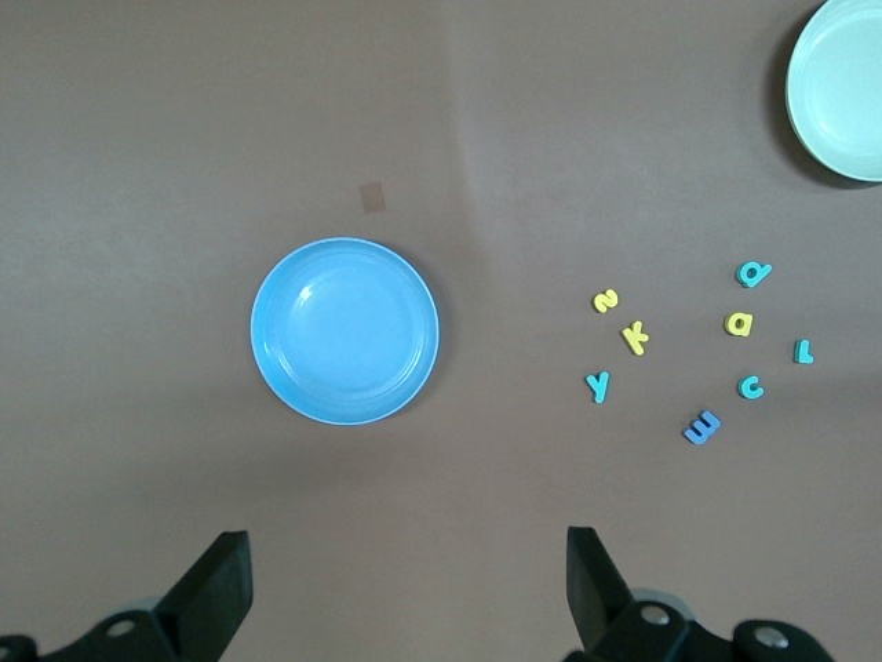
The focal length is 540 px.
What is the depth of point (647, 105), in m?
0.555
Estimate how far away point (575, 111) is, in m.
0.556
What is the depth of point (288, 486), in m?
0.606
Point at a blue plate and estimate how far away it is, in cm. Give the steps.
Pixel: (345, 316)
Edge pixels: (251, 331), (438, 331)
Apparent span = 438 - 251 = 187 px
Real span ~ 19.8 cm
Distance from the camera = focal length * real span / apparent span = 540 * 19.8 / 187 = 57.2 cm
